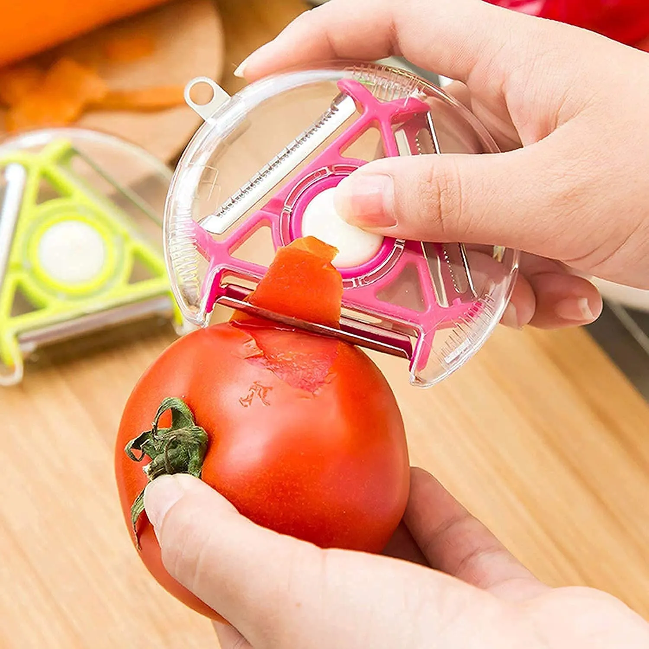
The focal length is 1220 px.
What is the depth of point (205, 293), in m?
0.30
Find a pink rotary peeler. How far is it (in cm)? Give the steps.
Position in the image: (302, 204)
Opposite edges: (187, 102), (502, 313)
Apparent span = √((502 - 187)² + (313 - 102)²) = 379 px
Actual span ≈ 9.5 cm
Depth = focal length · actual span / apparent span = 1220 · 9.5 / 379 = 30.6 cm
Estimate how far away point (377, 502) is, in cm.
27.5
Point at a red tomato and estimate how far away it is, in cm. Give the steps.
Position in the image: (279, 436)
Opposite edges: (133, 392), (406, 477)
Apparent span = √((406 - 133)² + (477 - 392)²) = 286 px
Actual span ≈ 6.4 cm
Depth = focal length · actual span / apparent span = 1220 · 6.4 / 286 = 27.3 cm
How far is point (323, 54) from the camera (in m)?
0.34
